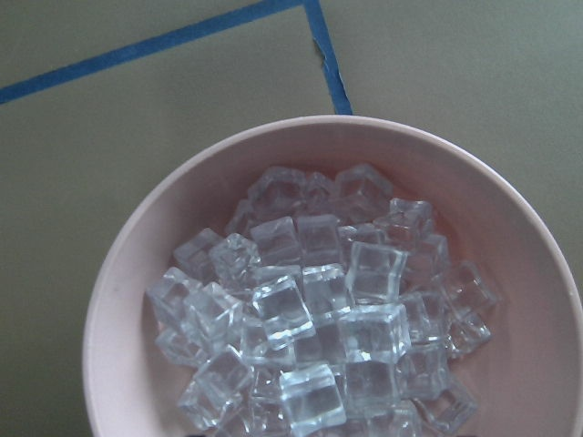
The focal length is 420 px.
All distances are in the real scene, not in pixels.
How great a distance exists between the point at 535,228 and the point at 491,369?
3.57 inches

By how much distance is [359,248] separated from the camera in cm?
20.3

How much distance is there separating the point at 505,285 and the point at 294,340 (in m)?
0.105

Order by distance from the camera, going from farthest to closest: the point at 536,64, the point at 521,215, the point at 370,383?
the point at 536,64 → the point at 370,383 → the point at 521,215

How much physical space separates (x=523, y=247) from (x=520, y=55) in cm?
14.8

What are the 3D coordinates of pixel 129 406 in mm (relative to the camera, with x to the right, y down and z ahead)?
(-74, 86, 191)

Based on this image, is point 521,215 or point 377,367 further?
point 377,367

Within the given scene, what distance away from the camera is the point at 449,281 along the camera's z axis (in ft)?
0.707

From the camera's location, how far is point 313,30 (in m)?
0.267

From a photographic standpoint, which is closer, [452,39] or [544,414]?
[544,414]

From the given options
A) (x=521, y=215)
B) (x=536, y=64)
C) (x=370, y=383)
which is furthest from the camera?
(x=536, y=64)

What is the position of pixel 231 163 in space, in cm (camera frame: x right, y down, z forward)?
(-2.7, -2.4, 18.6)

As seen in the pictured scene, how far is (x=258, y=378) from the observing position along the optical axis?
0.203 m

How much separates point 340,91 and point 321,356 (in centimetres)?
16.0

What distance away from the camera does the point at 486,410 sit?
0.701 feet

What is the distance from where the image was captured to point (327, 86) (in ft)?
0.872

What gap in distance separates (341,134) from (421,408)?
143 millimetres

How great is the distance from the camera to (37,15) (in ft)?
0.905

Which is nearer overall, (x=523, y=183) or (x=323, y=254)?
(x=323, y=254)

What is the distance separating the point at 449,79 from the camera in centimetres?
26.2

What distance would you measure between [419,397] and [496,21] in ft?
0.744

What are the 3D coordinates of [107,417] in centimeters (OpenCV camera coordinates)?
(-7.8, 8.4, 17.6)

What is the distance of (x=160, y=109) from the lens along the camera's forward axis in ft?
0.890
